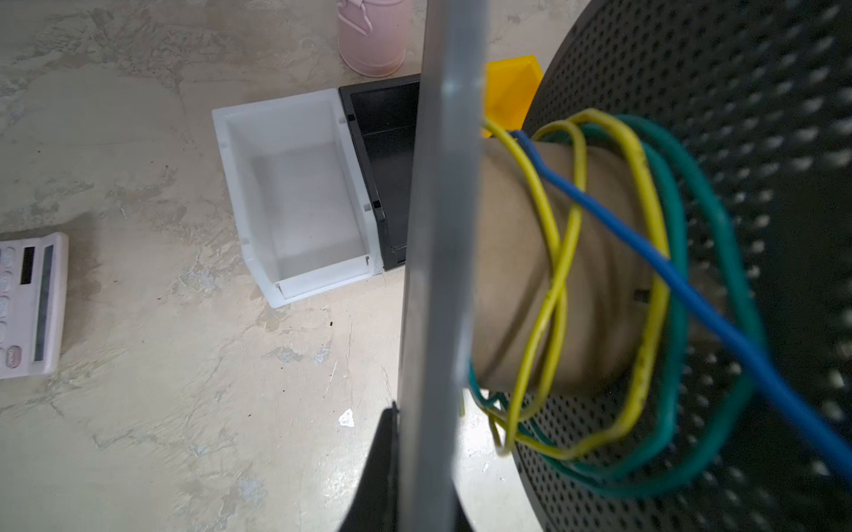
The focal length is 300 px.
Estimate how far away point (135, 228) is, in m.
0.326
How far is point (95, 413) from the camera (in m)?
0.292
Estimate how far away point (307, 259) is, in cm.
34.9
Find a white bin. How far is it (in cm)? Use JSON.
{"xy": [300, 200], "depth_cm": 35.9}
